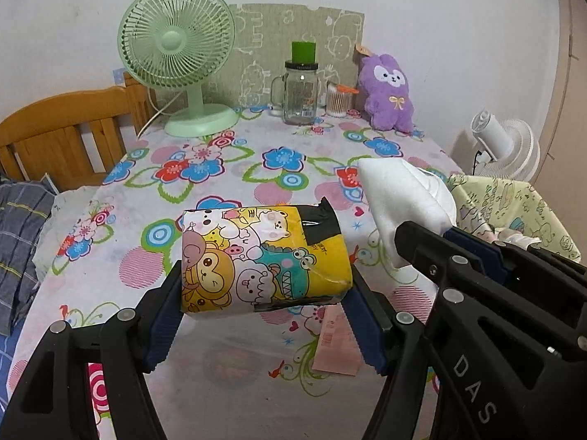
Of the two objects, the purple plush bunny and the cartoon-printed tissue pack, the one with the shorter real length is the cartoon-printed tissue pack.
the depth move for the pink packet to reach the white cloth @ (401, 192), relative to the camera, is closer
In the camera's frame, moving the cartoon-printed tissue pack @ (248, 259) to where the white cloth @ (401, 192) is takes 0.080 meters right, 0.028 meters up and 0.023 meters forward.
